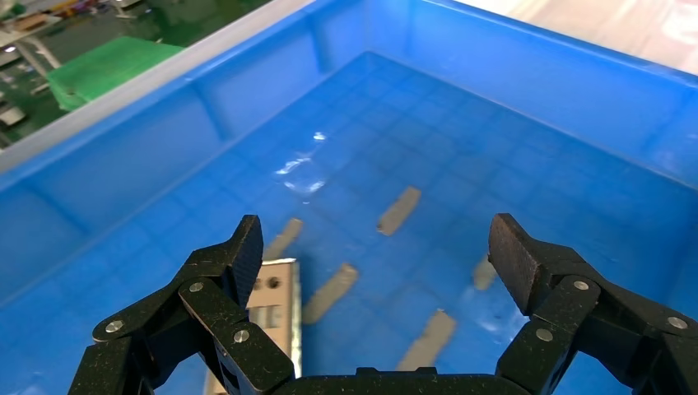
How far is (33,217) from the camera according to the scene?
237 millimetres

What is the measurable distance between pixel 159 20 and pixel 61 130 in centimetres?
342.2

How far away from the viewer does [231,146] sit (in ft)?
1.079

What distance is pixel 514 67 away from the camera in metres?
0.303

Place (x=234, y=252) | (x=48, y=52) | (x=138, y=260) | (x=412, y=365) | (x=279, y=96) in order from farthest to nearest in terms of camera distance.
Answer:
(x=48, y=52) → (x=279, y=96) → (x=138, y=260) → (x=412, y=365) → (x=234, y=252)

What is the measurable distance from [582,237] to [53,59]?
3793mm

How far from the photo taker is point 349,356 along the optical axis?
0.211m

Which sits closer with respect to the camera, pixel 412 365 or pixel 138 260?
pixel 412 365

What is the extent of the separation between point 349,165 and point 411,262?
0.103m

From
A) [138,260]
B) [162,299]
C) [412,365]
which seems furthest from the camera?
[138,260]

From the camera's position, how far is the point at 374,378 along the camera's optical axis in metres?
0.072

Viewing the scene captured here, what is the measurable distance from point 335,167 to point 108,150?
0.168 meters

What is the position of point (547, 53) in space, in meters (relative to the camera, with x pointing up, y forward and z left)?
(0.115, 0.276, -0.154)

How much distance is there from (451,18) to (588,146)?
0.162m

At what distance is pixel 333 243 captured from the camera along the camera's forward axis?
0.855ft

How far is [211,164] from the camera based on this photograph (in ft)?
1.044

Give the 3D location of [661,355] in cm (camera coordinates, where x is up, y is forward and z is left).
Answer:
(-3.7, 8.6, -7.6)

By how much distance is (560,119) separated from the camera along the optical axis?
0.301 metres

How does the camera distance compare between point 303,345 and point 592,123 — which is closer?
point 303,345

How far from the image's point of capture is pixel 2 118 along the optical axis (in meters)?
2.510

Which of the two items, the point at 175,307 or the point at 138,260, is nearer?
the point at 175,307

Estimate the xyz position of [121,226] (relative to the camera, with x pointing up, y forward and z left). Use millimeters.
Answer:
(-20, 283, 182)

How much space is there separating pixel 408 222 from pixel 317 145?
114 mm
